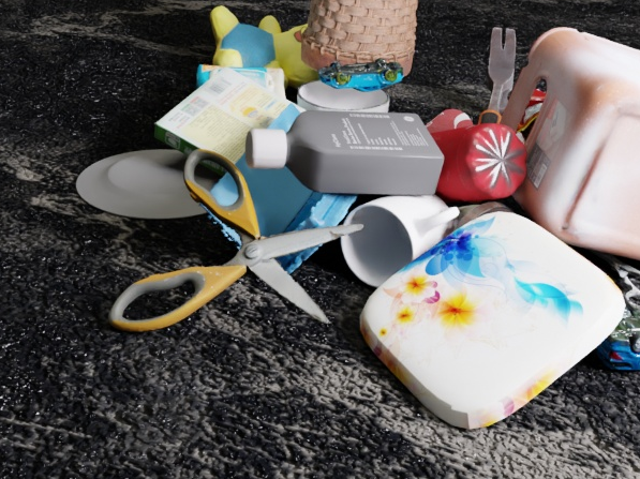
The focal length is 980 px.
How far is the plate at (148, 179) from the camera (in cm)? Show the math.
Edge pixels: (76, 181), (205, 212)
Real span across the line of sight ≈ 14.6 cm
Apparent span = √((205 - 76)² + (212 - 181)²) = 133 px
Depth = focal length × real span / apparent span = 980 × 14.6 / 133 = 107.6 cm
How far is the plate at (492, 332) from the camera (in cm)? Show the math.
Edge pixels: (405, 386), (576, 250)
Real span across the line of sight ≈ 18.0 cm
Apparent span = √((576 - 405)² + (386 - 250)²) = 218 px
Depth = focal length × real span / apparent span = 980 × 18.0 / 218 = 80.9 cm
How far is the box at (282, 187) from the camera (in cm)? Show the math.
Edge pixels: (295, 119), (210, 212)
Real span across the line of sight ≈ 12.6 cm
Apparent span = √((295 - 210)² + (212 - 119)²) = 126 px
Depth = focal length × real span / apparent span = 980 × 12.6 / 126 = 98.0 cm
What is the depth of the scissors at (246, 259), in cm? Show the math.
Edge pixels: (221, 155), (134, 332)
Real span across the line of sight ≈ 17.1 cm
Apparent span = √((221 - 134)² + (332 - 155)²) = 197 px
Depth = focal length × real span / apparent span = 980 × 17.1 / 197 = 85.1 cm
